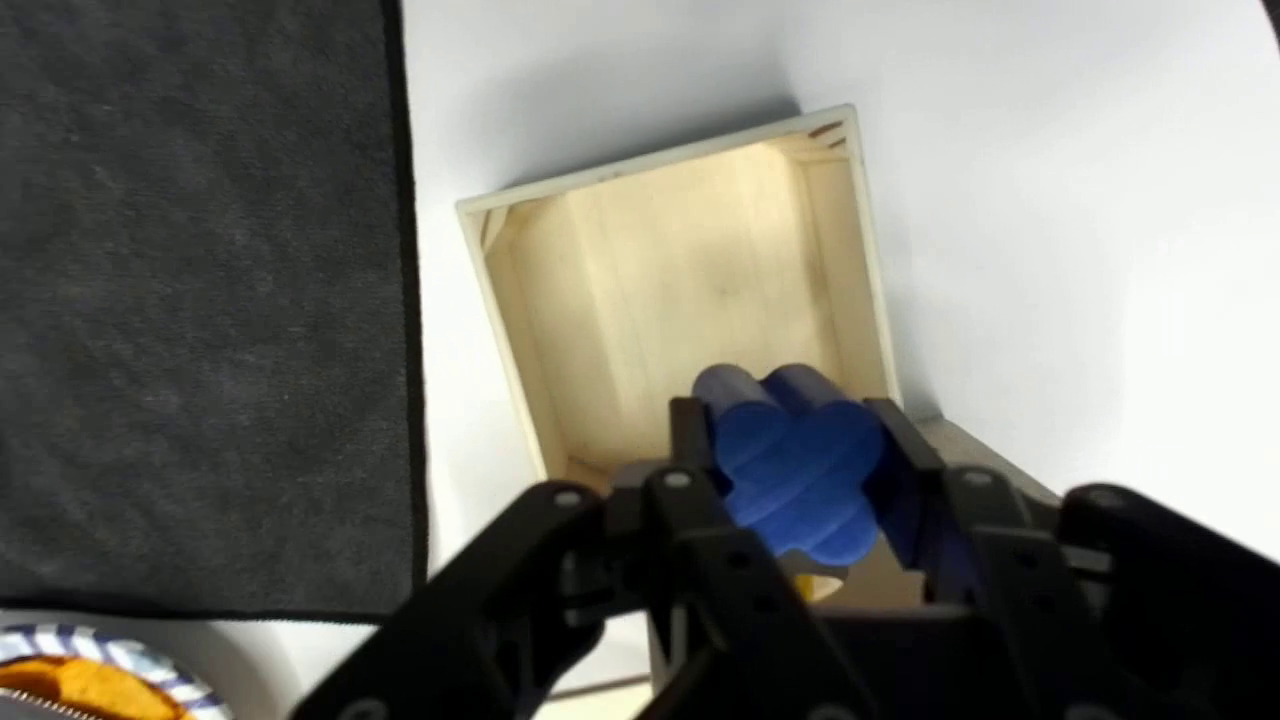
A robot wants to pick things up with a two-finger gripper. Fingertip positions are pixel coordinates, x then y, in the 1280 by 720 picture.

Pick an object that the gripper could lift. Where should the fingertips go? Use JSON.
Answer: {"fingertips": [[628, 122], [644, 204]]}

